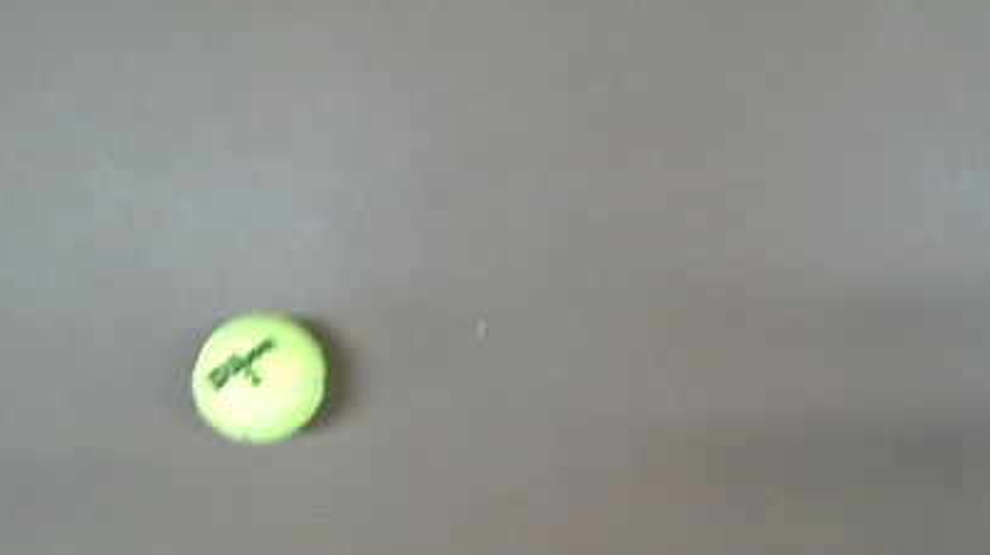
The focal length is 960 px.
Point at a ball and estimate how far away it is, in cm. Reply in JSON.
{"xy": [257, 381], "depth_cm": 49.7}
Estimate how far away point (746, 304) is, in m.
0.559
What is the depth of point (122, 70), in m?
0.545
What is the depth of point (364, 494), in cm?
56.2
